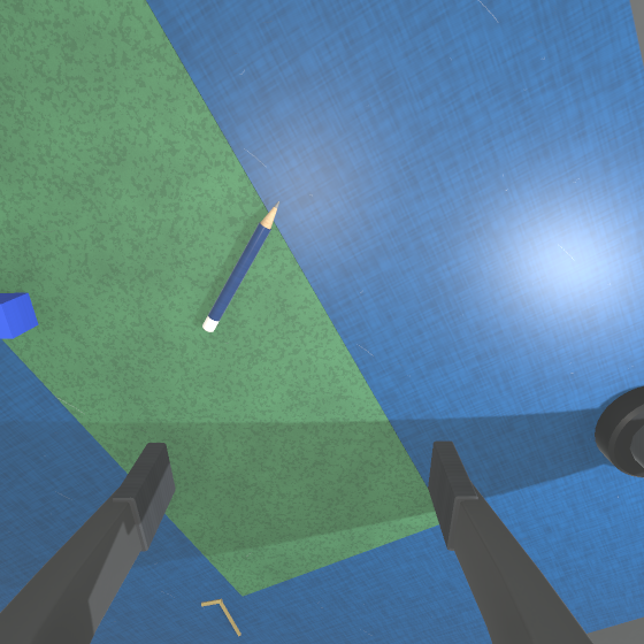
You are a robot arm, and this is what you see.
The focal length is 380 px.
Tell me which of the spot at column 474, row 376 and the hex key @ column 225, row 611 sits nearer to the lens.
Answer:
spot at column 474, row 376
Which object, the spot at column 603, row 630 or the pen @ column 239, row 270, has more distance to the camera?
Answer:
spot at column 603, row 630
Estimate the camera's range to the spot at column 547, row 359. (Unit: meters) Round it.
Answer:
0.34
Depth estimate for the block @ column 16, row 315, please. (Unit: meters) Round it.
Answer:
0.30
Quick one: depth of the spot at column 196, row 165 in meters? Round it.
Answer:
0.28
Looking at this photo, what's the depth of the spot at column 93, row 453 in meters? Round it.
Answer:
0.38
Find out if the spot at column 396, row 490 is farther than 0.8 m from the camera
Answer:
No
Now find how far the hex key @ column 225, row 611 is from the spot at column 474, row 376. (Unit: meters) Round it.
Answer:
0.41
